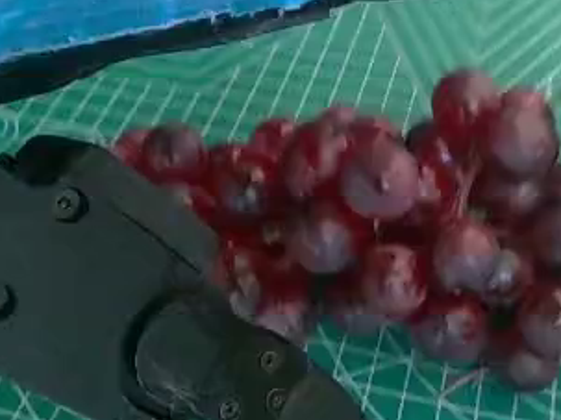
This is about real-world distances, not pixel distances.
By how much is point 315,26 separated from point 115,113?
0.296 ft

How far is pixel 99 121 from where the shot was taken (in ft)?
0.891

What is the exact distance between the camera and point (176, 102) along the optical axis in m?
0.276

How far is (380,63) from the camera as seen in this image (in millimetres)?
284

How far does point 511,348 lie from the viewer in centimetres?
17.2

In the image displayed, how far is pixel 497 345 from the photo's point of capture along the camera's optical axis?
0.174m

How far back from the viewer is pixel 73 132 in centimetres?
26.9

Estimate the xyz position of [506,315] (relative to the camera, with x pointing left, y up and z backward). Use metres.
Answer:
(-0.054, -0.025, -0.170)

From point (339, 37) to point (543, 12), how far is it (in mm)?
91

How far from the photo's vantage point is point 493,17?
0.300 meters

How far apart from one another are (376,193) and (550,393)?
81mm

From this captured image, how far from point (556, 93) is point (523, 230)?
0.381 feet

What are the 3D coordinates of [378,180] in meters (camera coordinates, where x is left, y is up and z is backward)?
(-0.022, 0.007, -0.158)

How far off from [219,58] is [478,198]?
152mm

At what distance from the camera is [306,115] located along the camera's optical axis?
0.877 ft

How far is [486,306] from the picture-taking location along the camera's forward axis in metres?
0.171

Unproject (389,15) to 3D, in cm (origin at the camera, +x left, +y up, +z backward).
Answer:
(-4.7, 8.4, -30.4)

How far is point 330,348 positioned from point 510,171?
0.247ft
